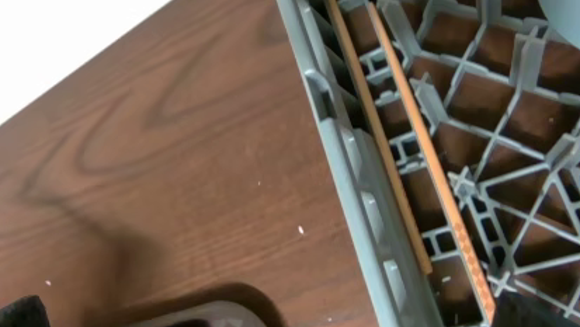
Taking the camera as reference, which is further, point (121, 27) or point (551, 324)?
point (121, 27)

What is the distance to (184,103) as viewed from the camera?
0.42 metres

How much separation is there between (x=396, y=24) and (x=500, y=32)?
6.9 centimetres

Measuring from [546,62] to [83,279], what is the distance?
43.7 centimetres

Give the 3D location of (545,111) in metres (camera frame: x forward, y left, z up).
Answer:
(0.294, -0.159, 0.032)

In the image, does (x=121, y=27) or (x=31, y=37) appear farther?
(x=121, y=27)

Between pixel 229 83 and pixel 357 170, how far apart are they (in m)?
0.19

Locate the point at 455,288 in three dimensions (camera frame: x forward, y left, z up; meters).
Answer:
(0.299, -0.106, -0.080)

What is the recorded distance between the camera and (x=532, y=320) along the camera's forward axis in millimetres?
85

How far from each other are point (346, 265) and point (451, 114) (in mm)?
131

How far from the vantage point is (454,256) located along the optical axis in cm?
29.7

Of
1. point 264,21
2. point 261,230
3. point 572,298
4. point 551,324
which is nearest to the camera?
point 551,324

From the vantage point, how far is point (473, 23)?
0.32 m

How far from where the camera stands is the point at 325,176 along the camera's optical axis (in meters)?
0.36

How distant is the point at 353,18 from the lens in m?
0.35

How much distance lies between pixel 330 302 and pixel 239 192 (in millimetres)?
116

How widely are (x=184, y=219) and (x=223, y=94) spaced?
0.386ft

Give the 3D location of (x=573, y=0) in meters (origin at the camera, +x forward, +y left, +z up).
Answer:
(0.235, -0.141, 0.081)

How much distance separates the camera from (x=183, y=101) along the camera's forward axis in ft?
1.39

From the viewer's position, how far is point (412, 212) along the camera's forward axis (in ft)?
1.04

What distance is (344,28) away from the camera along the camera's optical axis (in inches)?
13.61

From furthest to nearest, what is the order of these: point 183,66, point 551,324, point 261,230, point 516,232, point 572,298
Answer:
point 183,66 > point 261,230 > point 516,232 > point 572,298 > point 551,324
